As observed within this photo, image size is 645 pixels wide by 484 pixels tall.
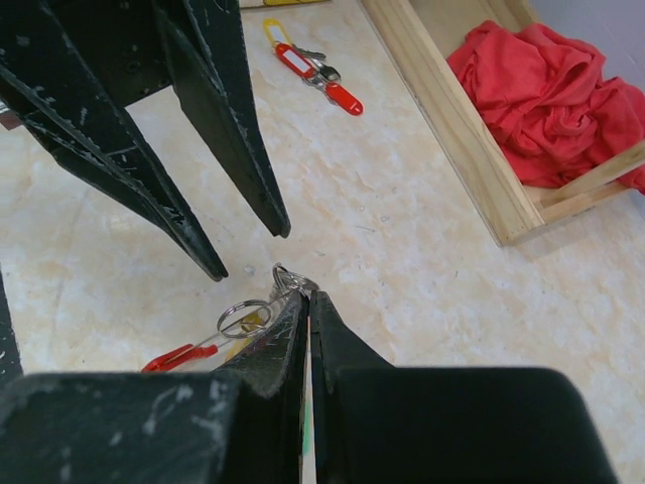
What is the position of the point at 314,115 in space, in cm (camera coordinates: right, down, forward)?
(-0.8, -13.6, 41.3)

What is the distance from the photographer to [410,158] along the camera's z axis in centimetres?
43.4

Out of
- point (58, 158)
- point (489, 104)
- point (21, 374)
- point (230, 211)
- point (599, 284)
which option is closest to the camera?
point (58, 158)

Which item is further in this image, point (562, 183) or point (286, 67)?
point (562, 183)

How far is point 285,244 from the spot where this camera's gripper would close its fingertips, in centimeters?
20.1

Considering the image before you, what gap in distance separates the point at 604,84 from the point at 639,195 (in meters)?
0.169

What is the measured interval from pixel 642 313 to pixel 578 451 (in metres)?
0.565

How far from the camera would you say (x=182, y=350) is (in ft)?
0.942

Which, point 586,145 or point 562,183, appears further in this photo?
point 562,183

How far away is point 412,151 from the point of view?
1.439 feet

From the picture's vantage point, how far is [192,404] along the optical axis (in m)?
0.032

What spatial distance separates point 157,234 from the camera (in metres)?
0.314

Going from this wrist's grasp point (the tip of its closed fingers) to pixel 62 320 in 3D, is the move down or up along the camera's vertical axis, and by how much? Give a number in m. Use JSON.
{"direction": "down", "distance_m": 0.032}

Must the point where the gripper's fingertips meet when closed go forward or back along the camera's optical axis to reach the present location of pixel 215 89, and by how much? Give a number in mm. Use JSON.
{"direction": "back", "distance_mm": 32}

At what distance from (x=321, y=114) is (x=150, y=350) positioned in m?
0.281

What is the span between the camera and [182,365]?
28.4 centimetres

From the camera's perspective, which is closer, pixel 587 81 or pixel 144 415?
pixel 144 415

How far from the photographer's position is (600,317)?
43.7 cm

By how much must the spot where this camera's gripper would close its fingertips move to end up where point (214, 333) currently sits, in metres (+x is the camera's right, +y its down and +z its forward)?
(-0.079, 0.047, 0.151)

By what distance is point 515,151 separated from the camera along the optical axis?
1.460 ft

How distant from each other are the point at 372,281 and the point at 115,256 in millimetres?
214

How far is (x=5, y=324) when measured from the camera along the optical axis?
0.266 metres

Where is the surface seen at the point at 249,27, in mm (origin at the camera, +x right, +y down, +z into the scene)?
(-80, -238, 430)

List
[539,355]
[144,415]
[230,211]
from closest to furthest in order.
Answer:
[144,415]
[230,211]
[539,355]

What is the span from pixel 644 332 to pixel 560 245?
0.446 feet

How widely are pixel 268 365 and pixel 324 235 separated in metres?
0.286

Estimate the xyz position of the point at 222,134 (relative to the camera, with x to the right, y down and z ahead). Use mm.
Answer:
(-34, -37, 133)
